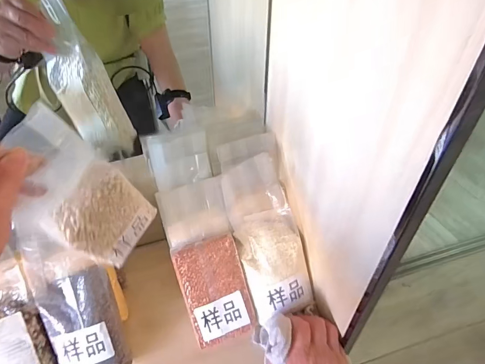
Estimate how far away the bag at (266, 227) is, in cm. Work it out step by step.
Endpoints: (244, 160), (289, 311)
Physical size ~ 22.7 cm
Size in the image = sqrt((289 - 244)**2 + (311 - 160)**2) = 158 px
Focal length ~ 350 px
Depth = focal length * physical size / size in the image = 350 * 22.7 / 158 = 50.3 cm
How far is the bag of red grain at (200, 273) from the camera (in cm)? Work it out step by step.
Endpoints: (187, 184), (227, 339)
Physical size ~ 23.2 cm
Size in the image = sqrt((227 - 187)**2 + (339 - 184)**2) = 160 px
Depth = focal length * physical size / size in the image = 350 * 23.2 / 160 = 50.8 cm
